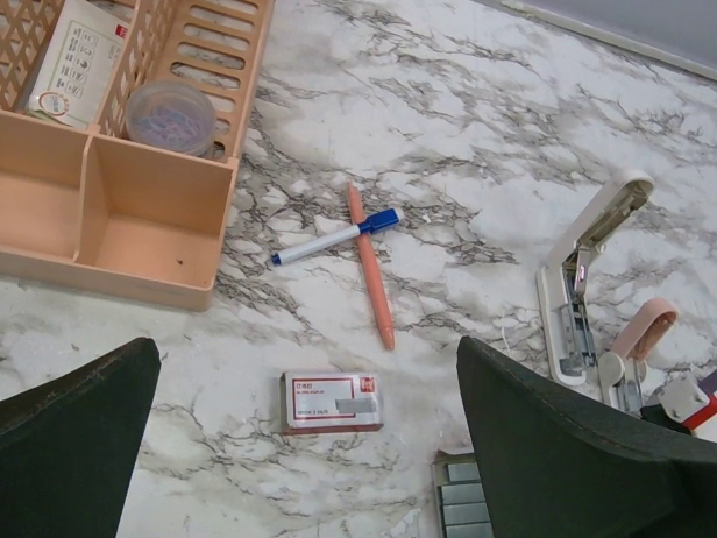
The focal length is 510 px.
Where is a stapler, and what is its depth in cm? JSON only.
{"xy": [622, 197], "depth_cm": 36.5}
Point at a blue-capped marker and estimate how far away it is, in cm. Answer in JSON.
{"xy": [385, 218], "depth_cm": 39.4}
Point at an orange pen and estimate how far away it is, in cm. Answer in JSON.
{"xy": [368, 259], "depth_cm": 39.3}
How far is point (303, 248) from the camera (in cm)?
38.1
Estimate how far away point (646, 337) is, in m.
0.393
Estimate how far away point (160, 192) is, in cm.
32.8
